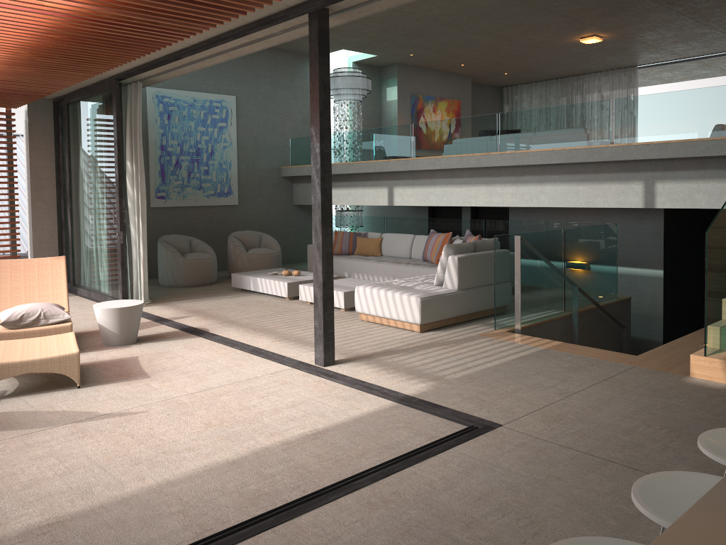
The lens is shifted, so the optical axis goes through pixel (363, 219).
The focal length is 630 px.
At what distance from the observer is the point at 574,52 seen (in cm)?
1314

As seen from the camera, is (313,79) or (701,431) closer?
(701,431)

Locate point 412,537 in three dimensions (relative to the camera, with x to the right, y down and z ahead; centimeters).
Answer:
(21, 133, 262)

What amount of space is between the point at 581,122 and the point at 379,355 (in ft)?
14.3

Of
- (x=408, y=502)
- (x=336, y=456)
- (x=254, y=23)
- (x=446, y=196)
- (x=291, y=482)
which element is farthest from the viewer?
(x=446, y=196)

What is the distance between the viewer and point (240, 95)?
11.9 meters

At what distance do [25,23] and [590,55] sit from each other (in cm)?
1169

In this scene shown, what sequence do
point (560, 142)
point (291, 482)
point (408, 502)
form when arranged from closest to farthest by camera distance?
point (408, 502), point (291, 482), point (560, 142)

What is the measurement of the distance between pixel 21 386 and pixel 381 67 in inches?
437

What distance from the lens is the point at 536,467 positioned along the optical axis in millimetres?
3269

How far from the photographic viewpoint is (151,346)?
607 centimetres

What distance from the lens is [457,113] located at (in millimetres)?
15436

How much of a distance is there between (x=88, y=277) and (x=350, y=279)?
3.73 meters

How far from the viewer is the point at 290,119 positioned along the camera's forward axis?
41.7ft

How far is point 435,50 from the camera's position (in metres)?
12.8

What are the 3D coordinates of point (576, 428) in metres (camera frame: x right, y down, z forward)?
(1.29, 1.26, 3.78)

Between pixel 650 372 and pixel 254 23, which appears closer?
pixel 650 372

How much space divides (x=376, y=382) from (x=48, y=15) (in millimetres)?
3617

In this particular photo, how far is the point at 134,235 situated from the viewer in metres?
8.47

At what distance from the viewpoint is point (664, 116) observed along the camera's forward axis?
7.24 metres

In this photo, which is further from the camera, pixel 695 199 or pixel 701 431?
pixel 695 199

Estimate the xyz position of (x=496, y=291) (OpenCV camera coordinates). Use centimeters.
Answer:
(138, 74, 648)

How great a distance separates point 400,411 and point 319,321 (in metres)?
1.27
